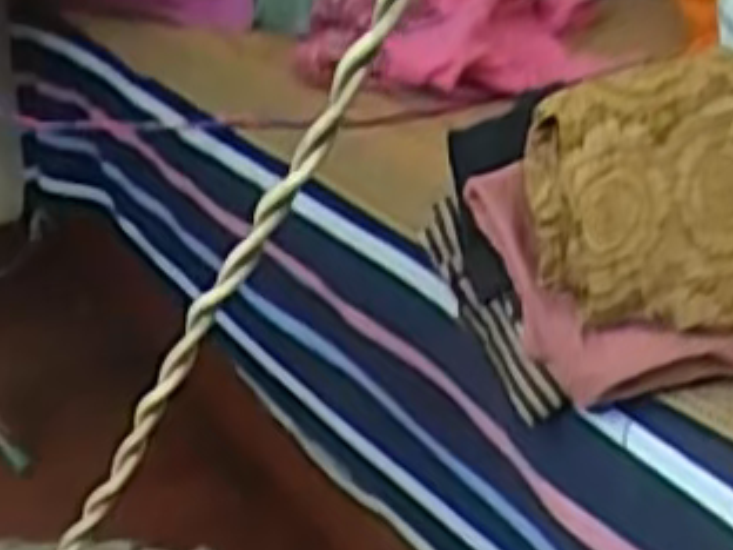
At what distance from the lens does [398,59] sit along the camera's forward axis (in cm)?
97.4

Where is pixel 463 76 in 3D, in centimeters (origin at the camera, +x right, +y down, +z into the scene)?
(6.5, -13.2, 92.4)

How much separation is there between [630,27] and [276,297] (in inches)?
15.71

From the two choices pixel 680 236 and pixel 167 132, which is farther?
pixel 167 132

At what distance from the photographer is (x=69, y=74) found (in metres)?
1.108

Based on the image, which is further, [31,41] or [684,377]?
[31,41]

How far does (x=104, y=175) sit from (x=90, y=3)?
0.154 metres

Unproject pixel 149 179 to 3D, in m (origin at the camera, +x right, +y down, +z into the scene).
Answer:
(-0.163, -0.072, 1.056)

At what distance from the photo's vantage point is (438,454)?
801 millimetres

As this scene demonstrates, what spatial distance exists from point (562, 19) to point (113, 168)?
37.7 cm

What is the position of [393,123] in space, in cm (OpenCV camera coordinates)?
(1.8, -10.0, 91.9)

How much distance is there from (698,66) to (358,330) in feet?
0.955

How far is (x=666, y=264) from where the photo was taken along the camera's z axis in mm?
552

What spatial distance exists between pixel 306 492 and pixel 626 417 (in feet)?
1.681

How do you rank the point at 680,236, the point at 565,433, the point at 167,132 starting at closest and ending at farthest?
1. the point at 680,236
2. the point at 565,433
3. the point at 167,132

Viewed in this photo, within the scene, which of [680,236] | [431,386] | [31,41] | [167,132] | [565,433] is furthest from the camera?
[31,41]

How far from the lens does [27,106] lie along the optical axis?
43.27 inches

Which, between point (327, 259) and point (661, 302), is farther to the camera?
point (327, 259)

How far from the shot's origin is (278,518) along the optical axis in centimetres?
110.3

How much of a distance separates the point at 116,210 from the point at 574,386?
25.85 inches

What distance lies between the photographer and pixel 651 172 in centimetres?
55.8

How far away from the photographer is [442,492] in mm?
838

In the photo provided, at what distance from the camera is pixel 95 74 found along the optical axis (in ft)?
3.558
